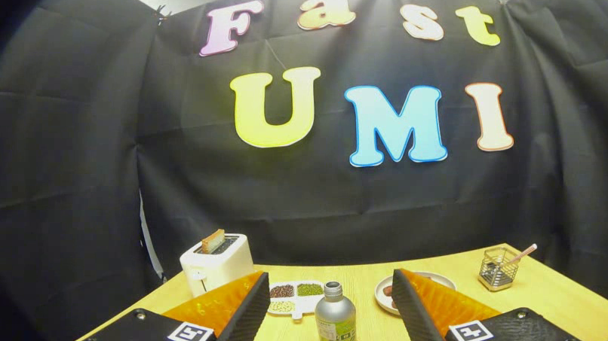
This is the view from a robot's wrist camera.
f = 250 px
Prompt: Taking depth into account, what's the distance between the small silver bottle near column 336, row 325 and the plate near column 382, row 297?
Response: 9.9 inches

Prompt: Find the depth of the surface at column 373, row 279.
Response: 22.9 inches

Prompt: If I'm looking through this camera, how far away is the plate near column 382, row 297?
Response: 18.2 inches

Prompt: Estimate how far from the lens the white toaster near column 215, row 263 is.
Response: 18.1 inches

Prompt: Which is at a greater distance from the camera, the surface at column 179, row 84 or the small silver bottle near column 336, row 325?
Response: the surface at column 179, row 84

Prompt: how far between the surface at column 284, row 44 and the white toaster near column 215, row 263
Response: 33.1 inches

Prompt: Is the surface at column 142, row 153 more distant from the camera than 75 inches?
Response: nope

Prompt: What's the distance to the surface at column 284, row 44 from the camera position?
Response: 31.9 inches

